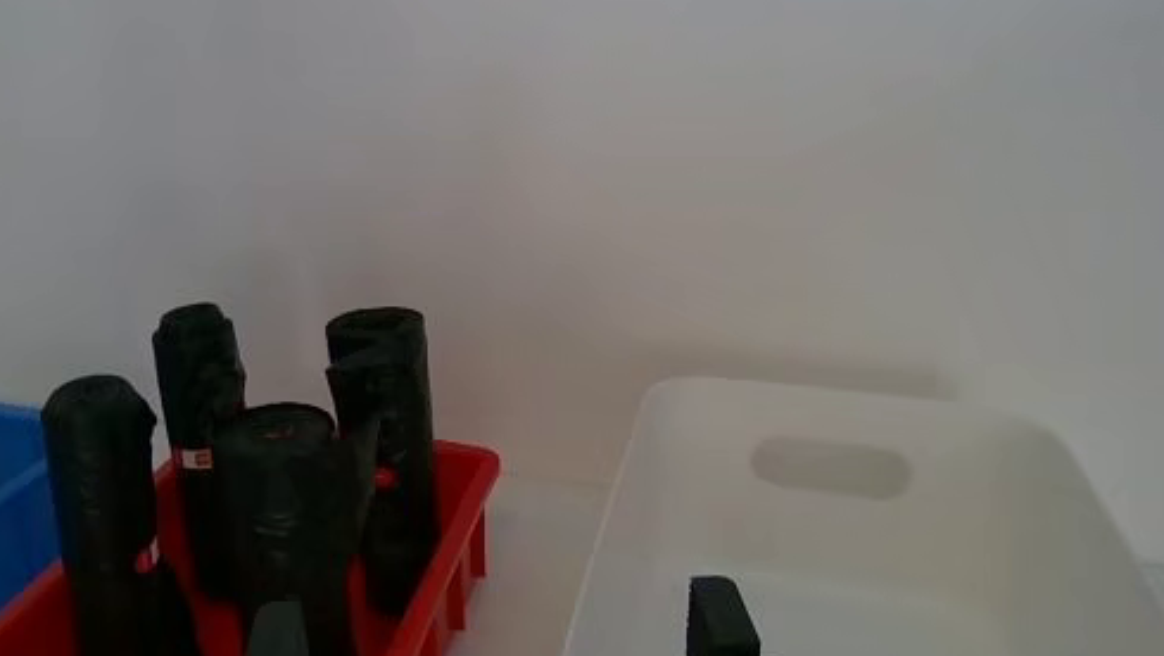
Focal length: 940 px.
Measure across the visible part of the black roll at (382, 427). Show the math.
True size ≈ 15.9 cm
Opposite edges: (373, 310), (397, 614)
Size in pixels = √((397 − 373)² + (614 − 310)²) = 305 px
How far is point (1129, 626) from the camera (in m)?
0.341
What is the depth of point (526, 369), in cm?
60.5
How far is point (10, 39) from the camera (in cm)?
61.5
